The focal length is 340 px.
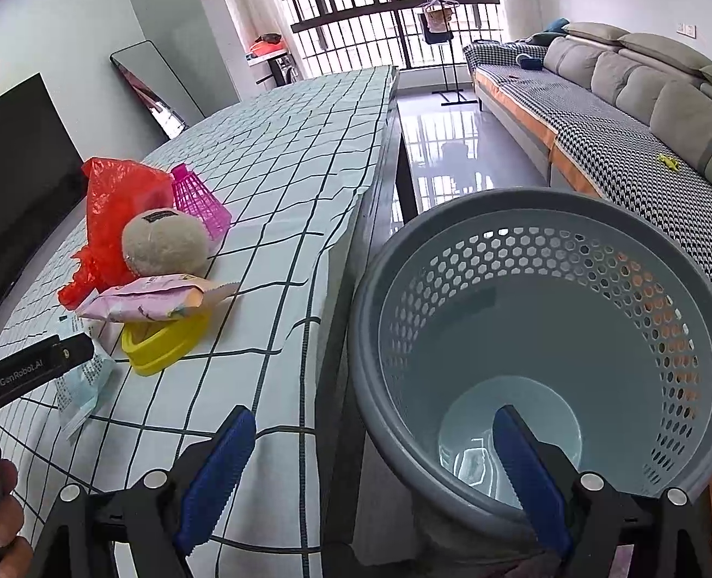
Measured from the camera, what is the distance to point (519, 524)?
3.73 inches

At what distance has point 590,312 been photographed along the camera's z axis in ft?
0.88

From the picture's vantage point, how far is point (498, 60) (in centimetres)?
199.0

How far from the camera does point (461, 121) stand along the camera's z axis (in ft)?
7.78

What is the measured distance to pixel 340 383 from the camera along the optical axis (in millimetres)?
165

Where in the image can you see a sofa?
(700, 121)

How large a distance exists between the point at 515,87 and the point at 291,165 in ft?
5.61

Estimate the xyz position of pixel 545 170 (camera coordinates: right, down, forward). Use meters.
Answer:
(0.799, -0.539, 1.215)

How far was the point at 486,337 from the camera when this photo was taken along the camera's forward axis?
0.35m

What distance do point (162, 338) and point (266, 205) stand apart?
0.16 m

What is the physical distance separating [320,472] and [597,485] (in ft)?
0.32

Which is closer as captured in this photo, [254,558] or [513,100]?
[254,558]

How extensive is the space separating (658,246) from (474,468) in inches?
11.92

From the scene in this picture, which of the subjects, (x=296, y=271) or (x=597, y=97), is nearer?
(x=296, y=271)

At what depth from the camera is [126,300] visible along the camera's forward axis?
18.1 cm

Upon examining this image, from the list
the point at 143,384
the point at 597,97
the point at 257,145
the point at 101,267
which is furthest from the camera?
the point at 597,97

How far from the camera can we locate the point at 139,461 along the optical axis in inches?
5.30

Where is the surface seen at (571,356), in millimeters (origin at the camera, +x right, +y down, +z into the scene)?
(234, 68, 305)

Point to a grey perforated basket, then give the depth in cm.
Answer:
[645,306], 20.7 cm
